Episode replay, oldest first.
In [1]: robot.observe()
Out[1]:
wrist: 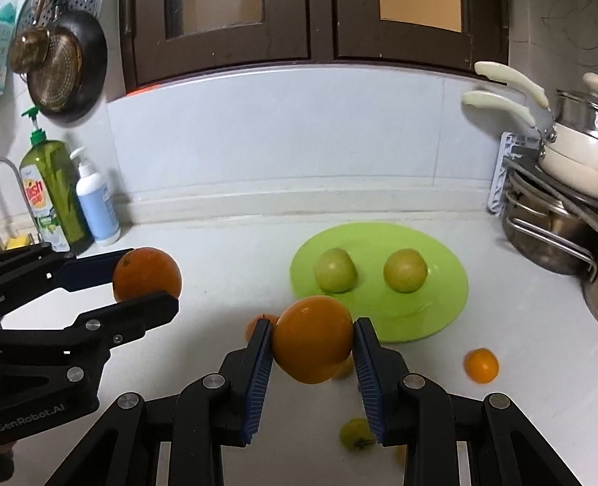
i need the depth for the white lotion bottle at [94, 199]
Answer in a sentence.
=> It's roughly 0.415 m from the lens.
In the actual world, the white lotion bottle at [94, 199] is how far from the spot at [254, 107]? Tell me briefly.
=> Estimated: 0.314 m.
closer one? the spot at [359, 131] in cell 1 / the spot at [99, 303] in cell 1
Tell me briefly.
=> Closer: the spot at [99, 303] in cell 1
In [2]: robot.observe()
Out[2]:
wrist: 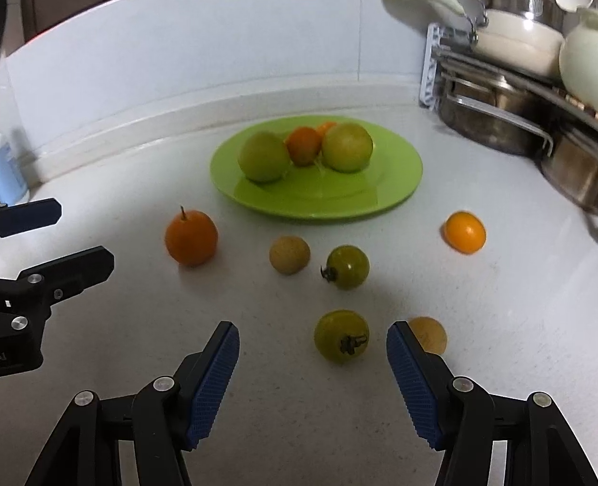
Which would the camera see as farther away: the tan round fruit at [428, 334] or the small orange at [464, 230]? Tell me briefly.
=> Probably the small orange.
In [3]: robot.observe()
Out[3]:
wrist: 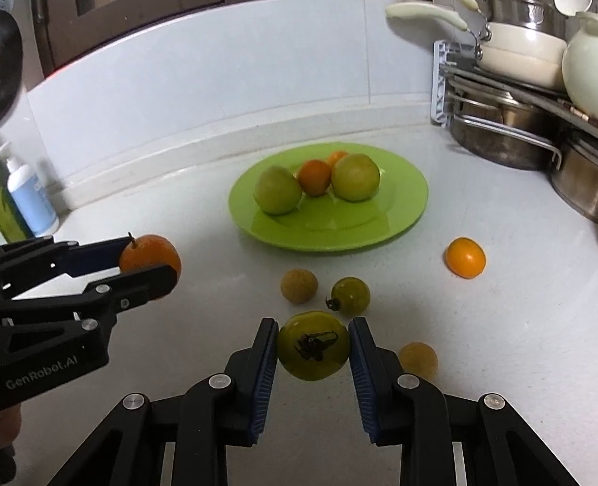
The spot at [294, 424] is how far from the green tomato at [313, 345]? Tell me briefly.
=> Around 0.086 m, point to point.
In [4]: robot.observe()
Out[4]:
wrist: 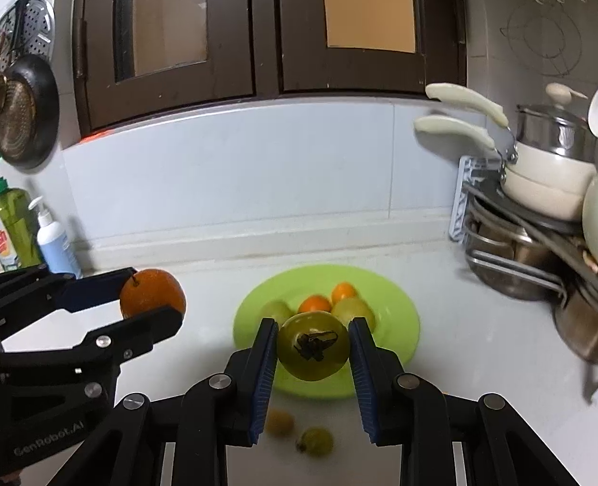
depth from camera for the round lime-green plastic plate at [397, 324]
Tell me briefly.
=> 0.321 m, roughly.
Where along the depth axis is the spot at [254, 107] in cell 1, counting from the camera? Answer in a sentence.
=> That's 0.424 m.
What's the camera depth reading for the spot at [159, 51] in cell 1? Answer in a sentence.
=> Its depth is about 0.415 m.
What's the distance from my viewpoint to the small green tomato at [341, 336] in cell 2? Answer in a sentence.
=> The small green tomato at [341, 336] in cell 2 sits about 0.141 m away.
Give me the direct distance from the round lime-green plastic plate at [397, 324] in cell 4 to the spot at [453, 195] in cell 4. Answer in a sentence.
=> I get 0.300 m.
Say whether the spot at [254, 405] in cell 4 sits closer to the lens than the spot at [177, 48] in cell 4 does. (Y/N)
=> Y.
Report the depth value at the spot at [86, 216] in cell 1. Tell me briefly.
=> 0.428 m, roughly.
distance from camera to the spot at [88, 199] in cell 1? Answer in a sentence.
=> I'd say 0.408 m.
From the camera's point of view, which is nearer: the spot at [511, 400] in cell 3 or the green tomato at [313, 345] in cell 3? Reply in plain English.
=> The green tomato at [313, 345] in cell 3, by the look of it.
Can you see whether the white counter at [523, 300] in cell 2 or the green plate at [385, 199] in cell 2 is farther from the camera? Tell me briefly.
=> the green plate
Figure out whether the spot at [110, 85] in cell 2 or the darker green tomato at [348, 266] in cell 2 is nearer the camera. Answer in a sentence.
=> The darker green tomato at [348, 266] in cell 2 is closer to the camera.
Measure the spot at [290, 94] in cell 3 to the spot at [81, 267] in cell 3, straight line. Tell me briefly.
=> 0.397 m
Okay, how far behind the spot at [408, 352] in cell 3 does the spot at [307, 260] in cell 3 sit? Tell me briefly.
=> By about 0.100 m.
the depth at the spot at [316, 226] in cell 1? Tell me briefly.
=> 0.477 m.
